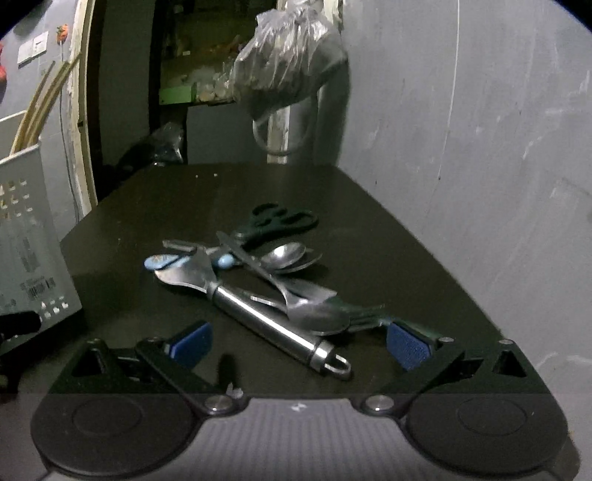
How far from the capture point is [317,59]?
44.9cm

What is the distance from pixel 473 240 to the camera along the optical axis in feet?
0.802

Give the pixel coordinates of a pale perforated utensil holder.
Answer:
(26, 236)

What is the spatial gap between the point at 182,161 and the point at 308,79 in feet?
4.598

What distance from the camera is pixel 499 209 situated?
206 millimetres

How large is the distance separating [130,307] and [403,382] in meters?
0.211

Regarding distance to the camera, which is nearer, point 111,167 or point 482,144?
point 482,144

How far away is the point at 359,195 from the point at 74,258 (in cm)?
44.0

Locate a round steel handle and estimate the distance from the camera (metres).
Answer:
[274,329], 0.166 metres

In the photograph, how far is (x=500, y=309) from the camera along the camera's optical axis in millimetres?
206

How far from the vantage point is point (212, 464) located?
3.6cm

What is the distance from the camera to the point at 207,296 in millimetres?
215

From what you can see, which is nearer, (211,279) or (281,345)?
(281,345)

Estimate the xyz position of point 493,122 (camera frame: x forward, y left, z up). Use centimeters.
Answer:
(19.4, -18.7, 13.2)

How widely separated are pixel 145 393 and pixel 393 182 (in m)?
0.413

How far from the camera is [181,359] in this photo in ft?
0.320

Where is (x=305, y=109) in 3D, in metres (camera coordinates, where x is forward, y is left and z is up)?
(0.717, -0.014, 0.433)

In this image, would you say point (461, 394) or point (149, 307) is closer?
point (461, 394)

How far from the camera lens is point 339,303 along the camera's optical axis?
20.7 centimetres
